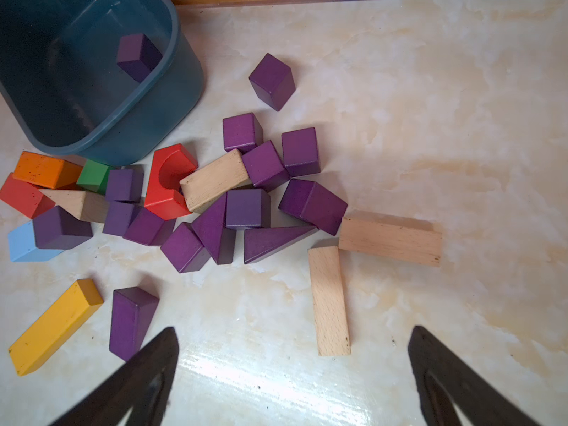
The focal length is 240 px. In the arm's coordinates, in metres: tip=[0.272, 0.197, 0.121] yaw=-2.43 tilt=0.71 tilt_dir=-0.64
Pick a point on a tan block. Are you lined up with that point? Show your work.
Tan block: at (328, 300)
Spot straight below the gripper: (314, 305)
Error right in the image: about 0.011 m
Error up in the image: about 0.004 m
Image right, in the arm's axes = (cos(yaw), sin(yaw)) = (cos(-2.43), sin(-2.43)) = (-0.757, -0.653)
Image up, in the arm's axes = (-sin(yaw), cos(yaw)) = (0.653, -0.757)
Move = error right * image right + error up * image up = 0.011 * (-0.757, -0.653) + 0.004 * (0.653, -0.757) = (-0.006, -0.010) m
Target = tip + move = (0.272, 0.197) + (-0.006, -0.010) = (0.266, 0.187) m
Distance to move = sqrt((-0.006)^2 + (-0.010)^2) = 0.012 m
Lined up (within 0.02 m)? 0.012 < 0.02, so yes
